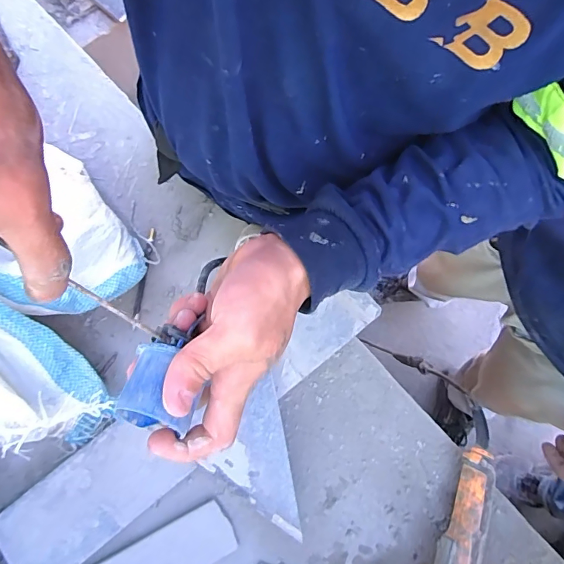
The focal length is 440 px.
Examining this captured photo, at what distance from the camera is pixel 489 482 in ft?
1.548

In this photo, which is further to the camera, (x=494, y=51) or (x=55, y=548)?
(x=55, y=548)

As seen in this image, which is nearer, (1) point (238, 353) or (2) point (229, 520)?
(1) point (238, 353)

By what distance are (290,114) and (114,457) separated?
15.71 inches

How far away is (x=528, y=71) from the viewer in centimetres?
20.1

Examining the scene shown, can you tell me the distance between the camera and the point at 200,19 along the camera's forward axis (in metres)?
0.239

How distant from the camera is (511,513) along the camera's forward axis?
504 mm

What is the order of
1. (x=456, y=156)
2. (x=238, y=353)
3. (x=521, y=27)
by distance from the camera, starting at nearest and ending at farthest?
(x=521, y=27) < (x=238, y=353) < (x=456, y=156)

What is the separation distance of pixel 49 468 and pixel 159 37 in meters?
0.450

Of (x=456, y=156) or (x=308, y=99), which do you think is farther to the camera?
(x=456, y=156)

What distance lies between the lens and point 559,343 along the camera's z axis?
18.66 inches

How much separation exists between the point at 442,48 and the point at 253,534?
1.609ft

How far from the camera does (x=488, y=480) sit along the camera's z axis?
1.533 ft

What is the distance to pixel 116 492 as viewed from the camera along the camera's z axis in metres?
0.471

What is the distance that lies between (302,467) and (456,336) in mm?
893

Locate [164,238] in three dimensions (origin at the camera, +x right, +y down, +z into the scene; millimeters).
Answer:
(-146, -55, 541)

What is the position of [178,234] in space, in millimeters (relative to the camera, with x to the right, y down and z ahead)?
(-130, -60, 544)

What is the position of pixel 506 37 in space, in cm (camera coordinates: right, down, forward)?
(9.6, -10.5, 18.5)

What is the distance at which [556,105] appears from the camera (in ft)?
0.824

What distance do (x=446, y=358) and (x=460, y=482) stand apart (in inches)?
31.53

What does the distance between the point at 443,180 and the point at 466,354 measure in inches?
42.68

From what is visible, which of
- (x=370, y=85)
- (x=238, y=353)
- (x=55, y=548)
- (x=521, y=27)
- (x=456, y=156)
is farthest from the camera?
(x=55, y=548)

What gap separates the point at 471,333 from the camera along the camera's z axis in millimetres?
1274
